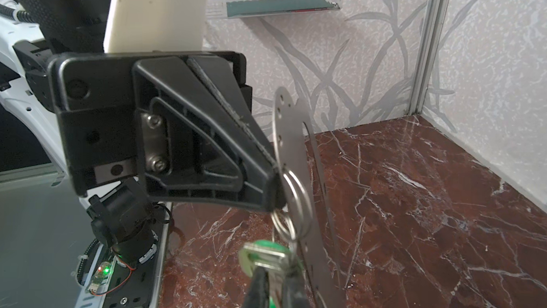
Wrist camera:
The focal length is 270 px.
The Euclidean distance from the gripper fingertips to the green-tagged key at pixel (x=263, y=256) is 9 mm.
